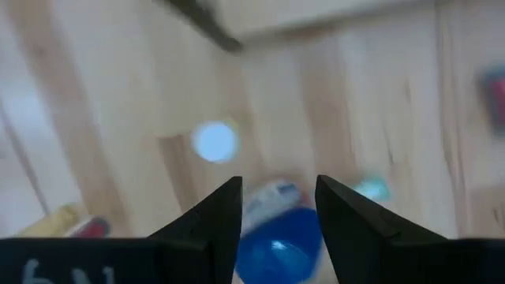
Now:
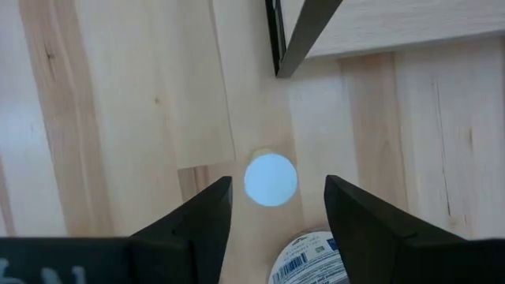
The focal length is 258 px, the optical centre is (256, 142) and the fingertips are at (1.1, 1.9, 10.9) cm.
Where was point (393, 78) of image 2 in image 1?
[334, 45]
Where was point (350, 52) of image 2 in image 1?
[289, 24]
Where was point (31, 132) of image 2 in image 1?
[36, 115]
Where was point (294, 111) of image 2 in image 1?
[249, 83]
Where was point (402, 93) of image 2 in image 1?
[343, 57]
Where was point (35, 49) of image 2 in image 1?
[27, 45]
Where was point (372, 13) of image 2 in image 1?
out of view
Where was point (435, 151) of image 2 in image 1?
[376, 105]
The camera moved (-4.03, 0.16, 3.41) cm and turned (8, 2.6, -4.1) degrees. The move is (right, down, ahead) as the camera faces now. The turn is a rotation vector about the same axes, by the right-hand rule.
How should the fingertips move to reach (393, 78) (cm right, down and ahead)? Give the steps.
In image 1: (334, 45)
Lens distortion: small
Without the rotation = (334, 45) rotated by (-8, -2.6, 4.1) degrees = (324, 90)
Disparity in x = 324 - 393 = -69 px
Pixels from centre = 324 - 256 = 68 px
Depth = (focal length * move right - pixels from centre * move ahead) / disparity = (258 * (-4.03) - 68 * 3.41) / (-69) = (-1039.74 - 231.88) / (-69) = -1271.62 / (-69) = 18.4 cm
Right of the camera = (x - centre x) * depth / focal length = (393 - 256) * 18.4 / 258 = 9.8 cm
Down from the camera = (y - centre y) * depth / focal length = (78 - 142) * 18.4 / 258 = -4.6 cm
From the fingertips = (right, down, depth) - fingertips = (9.8, -4.6, 18.4) - (1.1, 1.9, 10.9) = (8.7, -6.5, 7.5) cm
Between the fingers? no
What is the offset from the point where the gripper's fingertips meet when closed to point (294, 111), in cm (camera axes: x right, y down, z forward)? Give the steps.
In image 1: (249, 83)
Lens distortion: small
Without the rotation = (249, 83) rotated by (-8, -2.6, 4.1) degrees = (240, 119)
Disparity in x = 240 - 294 = -54 px
Pixels from centre = 240 - 256 = -16 px
Depth = (focal length * move right - pixels from centre * move ahead) / disparity = (258 * (-4.03) - (-16) * 3.41) / (-54) = (-1039.74 - (-54.56)) / (-54) = -985.18 / (-54) = 18.2 cm
Right of the camera = (x - centre x) * depth / focal length = (294 - 256) * 18.2 / 258 = 2.7 cm
Down from the camera = (y - centre y) * depth / focal length = (111 - 142) * 18.2 / 258 = -2.2 cm
From the fingertips = (right, down, depth) - fingertips = (2.7, -2.2, 18.2) - (1.1, 1.9, 10.9) = (1.6, -4.1, 7.3) cm
Between the fingers? no
